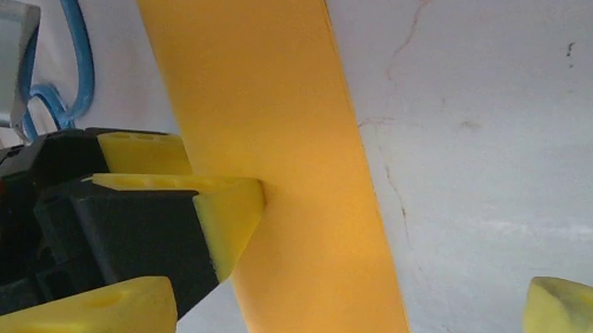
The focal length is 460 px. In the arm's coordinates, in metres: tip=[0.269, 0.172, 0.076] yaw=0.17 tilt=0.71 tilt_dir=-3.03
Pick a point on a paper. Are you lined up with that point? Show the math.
Paper: pixel (281, 207)
Where the gripper would land if lowered straight down: (490, 180)
Gap right in the picture ≈ -0.085 m
Gap up in the picture ≈ -0.042 m
Picture right, in the arm's axes = (cos(yaw), sin(yaw)) = (cos(0.17), sin(0.17)) = (0.986, 0.169)
Picture up, in the arm's axes = (-sin(yaw), cos(yaw)) = (-0.169, 0.986)
Move = gap right × picture right + gap up × picture up = -0.085 × (0.986, 0.169) + (-0.042) × (-0.169, 0.986) = (-0.077, -0.056) m
New position = tip + move = (0.269, 0.172) + (-0.077, -0.056) = (0.192, 0.116) m
Length of the move = √((-0.077)² + (-0.056)²) = 0.095 m
Lined up (within 0.02 m)? 0.095 ≥ 0.02, so no
